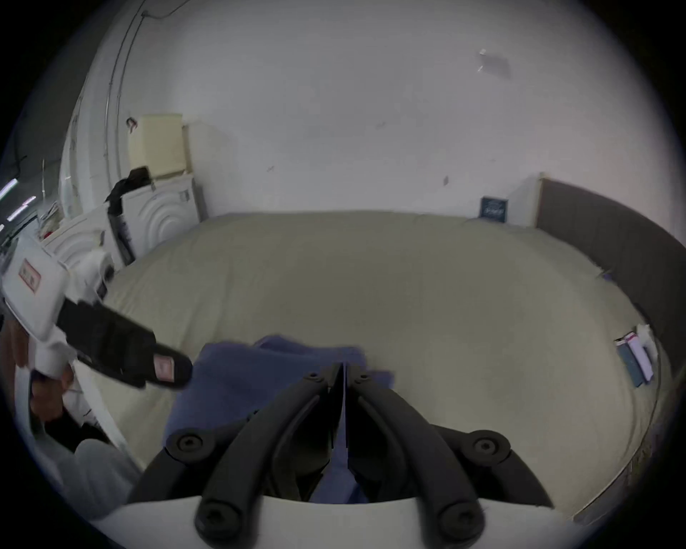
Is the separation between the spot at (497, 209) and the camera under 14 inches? no
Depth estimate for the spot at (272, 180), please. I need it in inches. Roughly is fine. 42 inches
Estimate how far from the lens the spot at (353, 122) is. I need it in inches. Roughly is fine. 33 inches
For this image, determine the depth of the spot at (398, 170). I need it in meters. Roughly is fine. 0.92 meters
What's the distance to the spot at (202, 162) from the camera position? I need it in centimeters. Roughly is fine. 105 centimeters
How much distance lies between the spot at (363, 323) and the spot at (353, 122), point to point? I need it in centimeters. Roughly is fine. 99 centimeters
